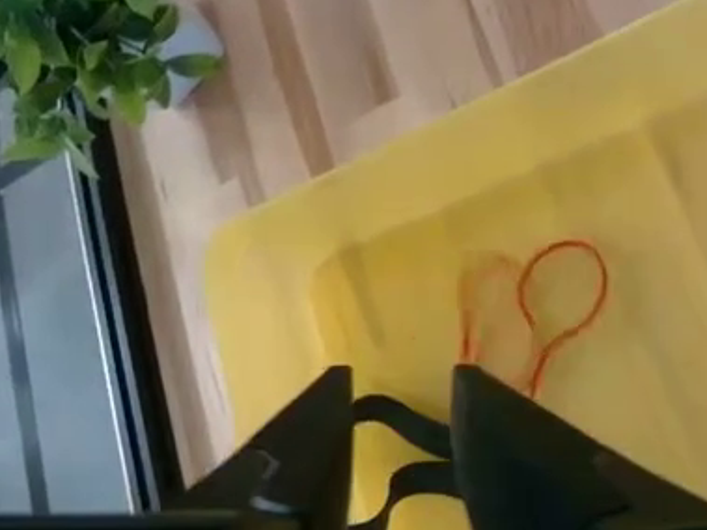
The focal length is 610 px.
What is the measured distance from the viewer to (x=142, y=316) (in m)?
0.352

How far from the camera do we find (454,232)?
27.3 cm

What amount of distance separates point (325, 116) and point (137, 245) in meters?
0.142

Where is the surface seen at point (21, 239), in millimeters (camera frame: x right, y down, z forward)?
(-1022, -77, 1863)

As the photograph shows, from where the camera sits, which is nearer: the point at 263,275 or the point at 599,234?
the point at 599,234

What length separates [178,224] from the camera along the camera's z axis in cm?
35.4

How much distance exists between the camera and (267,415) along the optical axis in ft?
0.869

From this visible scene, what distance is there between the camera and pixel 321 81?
320 millimetres

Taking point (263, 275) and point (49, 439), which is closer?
point (263, 275)

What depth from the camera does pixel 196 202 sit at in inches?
13.73

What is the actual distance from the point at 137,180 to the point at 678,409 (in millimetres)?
315

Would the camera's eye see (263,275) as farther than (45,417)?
No

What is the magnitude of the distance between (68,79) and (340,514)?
25.5 centimetres

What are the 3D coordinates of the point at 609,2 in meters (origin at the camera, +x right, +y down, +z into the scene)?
(0.107, -0.110, 0.256)

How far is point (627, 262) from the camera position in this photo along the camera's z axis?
0.237m

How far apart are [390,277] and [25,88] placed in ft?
0.568

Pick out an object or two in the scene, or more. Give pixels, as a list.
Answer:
- black band (400,454)

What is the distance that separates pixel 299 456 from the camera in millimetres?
70
